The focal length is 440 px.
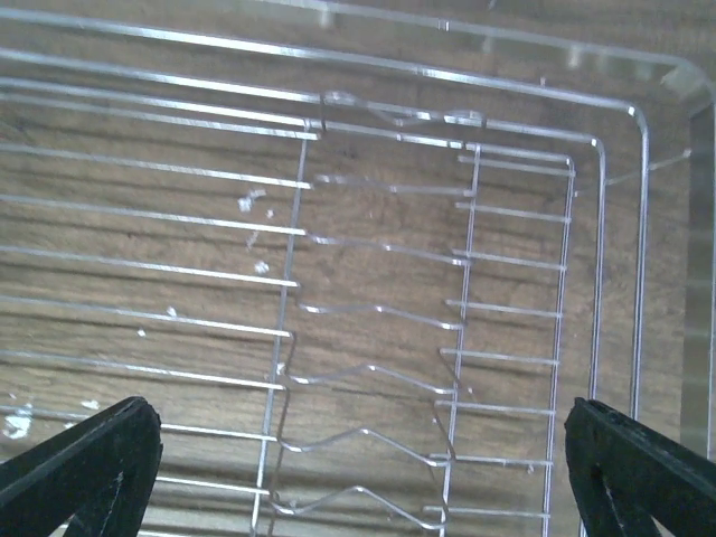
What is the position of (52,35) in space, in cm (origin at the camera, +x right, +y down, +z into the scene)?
(-20.7, -15.9, 29.4)

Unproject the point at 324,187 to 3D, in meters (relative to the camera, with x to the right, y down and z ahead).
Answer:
(-0.021, -0.055, 0.295)

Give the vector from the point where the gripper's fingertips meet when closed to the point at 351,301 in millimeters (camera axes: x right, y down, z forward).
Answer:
(-4, -13, 194)

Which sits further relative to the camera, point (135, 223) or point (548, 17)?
point (548, 17)

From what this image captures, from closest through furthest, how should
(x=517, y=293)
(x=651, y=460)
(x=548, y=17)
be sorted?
(x=651, y=460) < (x=517, y=293) < (x=548, y=17)

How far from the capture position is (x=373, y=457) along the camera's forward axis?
0.279 m

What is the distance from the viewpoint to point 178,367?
0.277 meters

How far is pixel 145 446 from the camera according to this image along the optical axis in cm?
8.9

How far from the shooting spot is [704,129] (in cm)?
20.3

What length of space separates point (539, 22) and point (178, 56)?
0.260 m

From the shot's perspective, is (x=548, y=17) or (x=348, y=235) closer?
(x=348, y=235)

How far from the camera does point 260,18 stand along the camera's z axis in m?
0.304

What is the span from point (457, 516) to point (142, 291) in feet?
0.817

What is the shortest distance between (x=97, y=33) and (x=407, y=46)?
21.4 cm

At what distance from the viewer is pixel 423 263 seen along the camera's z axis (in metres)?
0.294

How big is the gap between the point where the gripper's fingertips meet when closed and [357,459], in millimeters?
203

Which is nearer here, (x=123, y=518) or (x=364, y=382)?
(x=123, y=518)

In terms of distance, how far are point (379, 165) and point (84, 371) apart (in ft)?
0.767

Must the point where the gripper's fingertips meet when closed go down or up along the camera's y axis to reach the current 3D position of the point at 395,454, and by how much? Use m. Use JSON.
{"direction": "down", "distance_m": 0.086}

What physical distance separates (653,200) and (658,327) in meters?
0.090

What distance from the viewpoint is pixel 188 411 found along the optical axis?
0.902ft

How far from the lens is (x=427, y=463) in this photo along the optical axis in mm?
281

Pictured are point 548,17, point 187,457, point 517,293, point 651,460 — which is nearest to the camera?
point 651,460

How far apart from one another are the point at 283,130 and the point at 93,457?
258 mm

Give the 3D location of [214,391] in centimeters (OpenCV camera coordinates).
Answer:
(-9.0, 7.8, 27.7)

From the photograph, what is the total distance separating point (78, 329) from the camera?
10.86 inches

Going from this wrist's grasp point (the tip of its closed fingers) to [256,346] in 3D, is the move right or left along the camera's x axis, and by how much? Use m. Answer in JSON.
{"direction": "left", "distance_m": 0.066}
